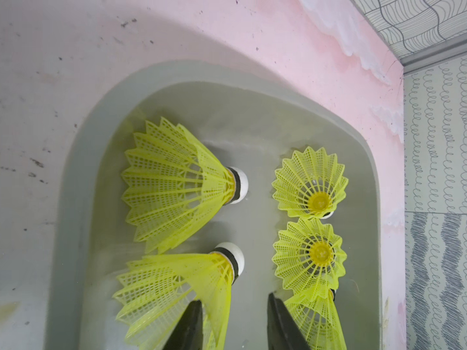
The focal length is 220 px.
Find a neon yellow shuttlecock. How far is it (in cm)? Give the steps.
Location: (310, 183)
Endpoints: (274, 180), (347, 184)
Size in pixels = √((347 − 274)² + (184 − 180)²) = 73 px
Real size ≈ 6.2 cm
Distance from the camera = focal length × real size / size in pixels = 220 × 6.2 / 73 = 18.7 cm
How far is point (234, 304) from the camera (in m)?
0.179
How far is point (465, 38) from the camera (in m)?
0.451
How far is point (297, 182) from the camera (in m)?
0.209
